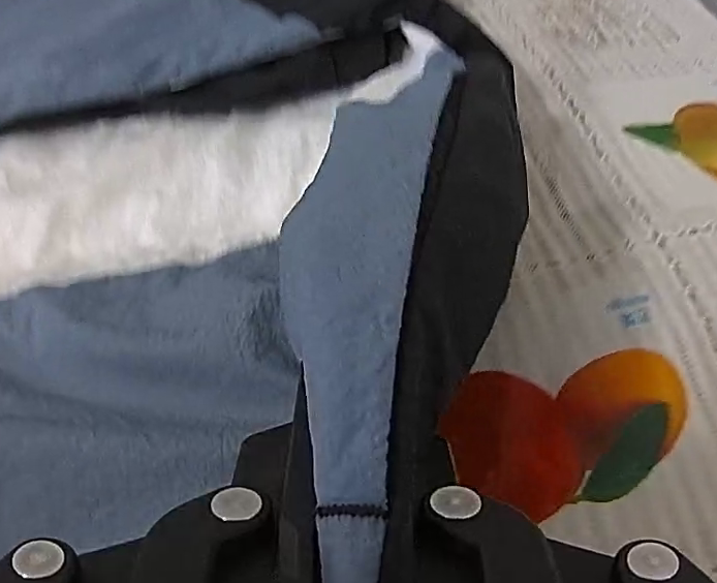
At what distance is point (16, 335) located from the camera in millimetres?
211

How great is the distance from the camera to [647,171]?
0.243 m

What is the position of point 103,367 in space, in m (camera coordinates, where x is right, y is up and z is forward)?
(-0.084, -0.027, 0.200)

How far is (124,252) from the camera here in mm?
237

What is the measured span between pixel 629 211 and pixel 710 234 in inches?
1.33

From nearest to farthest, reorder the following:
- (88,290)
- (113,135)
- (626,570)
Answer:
1. (626,570)
2. (88,290)
3. (113,135)

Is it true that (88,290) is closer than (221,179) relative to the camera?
Yes

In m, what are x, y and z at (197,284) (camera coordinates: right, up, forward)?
(-0.056, 0.002, 0.220)

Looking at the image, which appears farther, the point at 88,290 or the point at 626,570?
the point at 88,290

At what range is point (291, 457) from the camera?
0.091 metres

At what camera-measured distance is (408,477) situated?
88 millimetres

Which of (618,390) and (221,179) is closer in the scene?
(618,390)

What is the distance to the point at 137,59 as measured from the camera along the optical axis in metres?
0.314

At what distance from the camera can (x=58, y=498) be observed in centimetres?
17.3

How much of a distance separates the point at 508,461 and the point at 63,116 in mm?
284

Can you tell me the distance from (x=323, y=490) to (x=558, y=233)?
167 millimetres

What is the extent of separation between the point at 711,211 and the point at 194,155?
222mm

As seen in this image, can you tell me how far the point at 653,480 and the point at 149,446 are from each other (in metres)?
0.148

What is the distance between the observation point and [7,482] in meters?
0.176

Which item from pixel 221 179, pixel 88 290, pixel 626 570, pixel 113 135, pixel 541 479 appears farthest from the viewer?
pixel 113 135

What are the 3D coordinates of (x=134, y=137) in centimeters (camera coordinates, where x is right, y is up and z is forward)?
(-10.9, 7.3, 29.2)

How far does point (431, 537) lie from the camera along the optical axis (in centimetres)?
8.1

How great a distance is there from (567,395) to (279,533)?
12.9 centimetres
